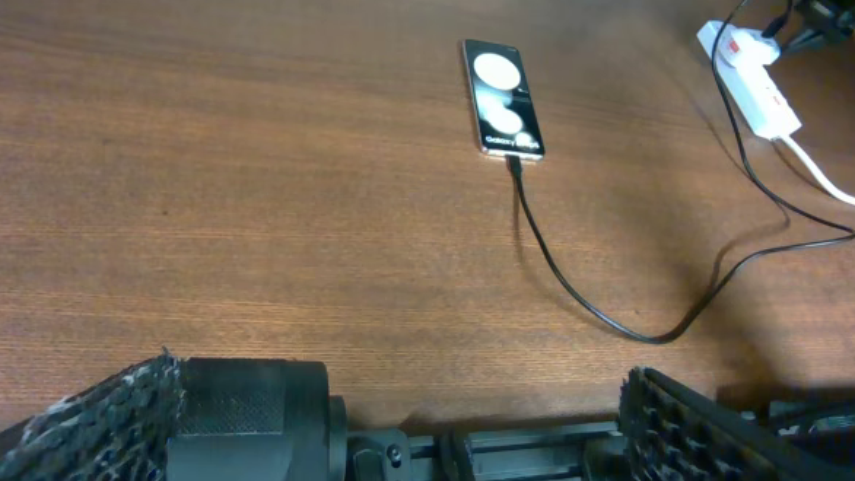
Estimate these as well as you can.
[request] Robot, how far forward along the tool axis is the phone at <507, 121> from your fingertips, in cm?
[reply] 42.4 cm
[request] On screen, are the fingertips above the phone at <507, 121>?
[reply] no
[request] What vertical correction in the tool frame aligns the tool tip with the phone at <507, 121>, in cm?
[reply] 5.2 cm down
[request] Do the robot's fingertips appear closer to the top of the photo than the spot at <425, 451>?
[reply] yes
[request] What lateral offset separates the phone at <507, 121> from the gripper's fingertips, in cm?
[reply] 10.2 cm to the right
